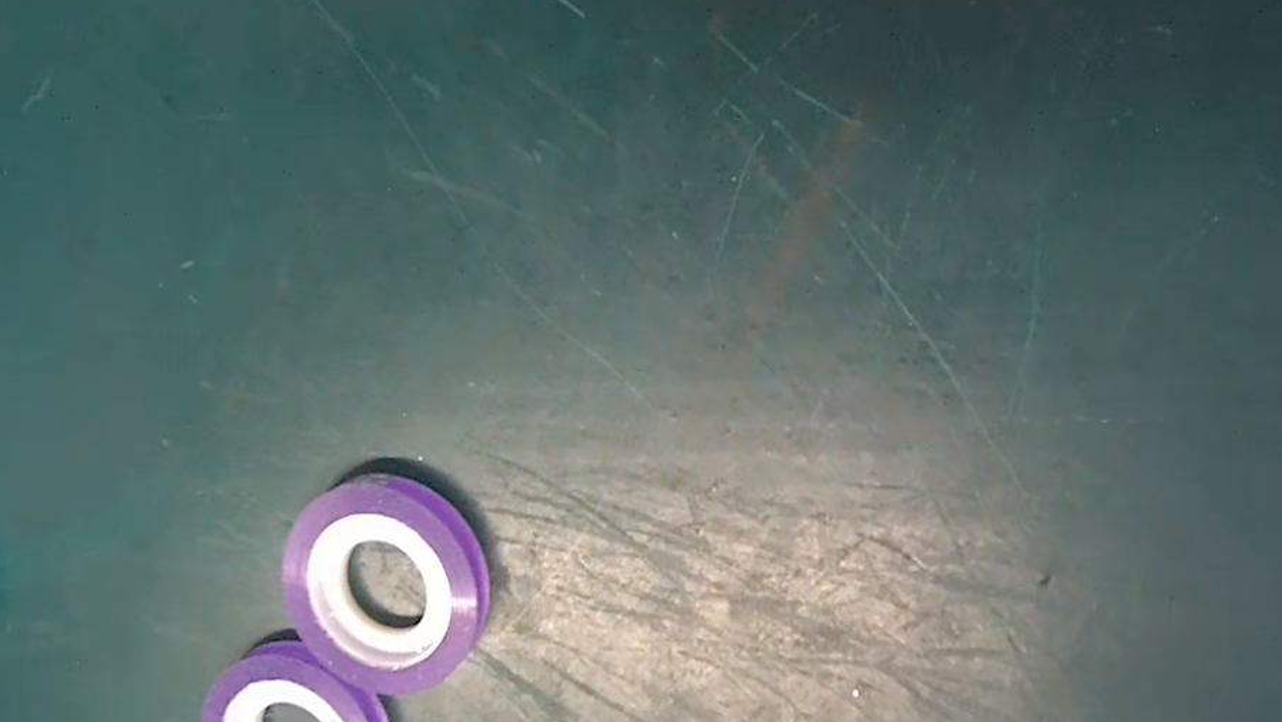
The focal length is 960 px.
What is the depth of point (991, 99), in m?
0.201
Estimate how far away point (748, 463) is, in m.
0.229
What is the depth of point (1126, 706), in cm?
22.7
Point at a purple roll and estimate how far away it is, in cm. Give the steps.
Pixel: (386, 656)
Edges: (309, 505), (463, 660)
Size in pixels = √((463 - 309)² + (660 - 505)²) = 218 px
Physical size ≈ 5.4 cm
Depth = focal length × physical size / size in pixels = 960 × 5.4 / 218 = 23.8 cm
